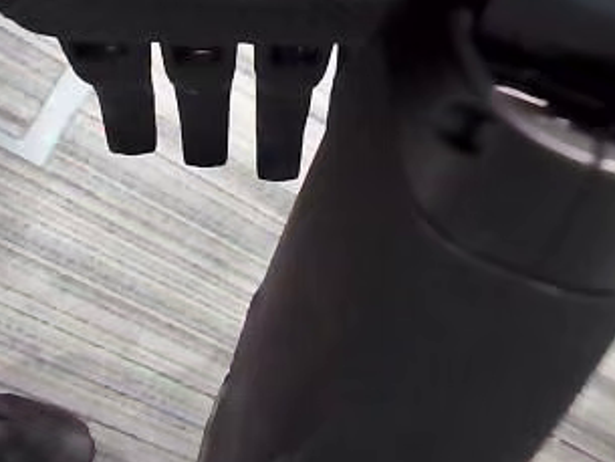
viewer distance to the point at (263, 73): 10.5 cm
farther from lens, the point at (299, 376) or the point at (611, 406): the point at (611, 406)
the point at (103, 295) camera distance: 60.8 cm
the point at (263, 73) / the point at (103, 295) distance: 55.1 cm
direct distance the point at (136, 295)–the point at (611, 406): 72.2 cm
the point at (81, 456) distance from lens: 56.0 cm
the point at (172, 208) distance from viewpoint: 65.6 cm
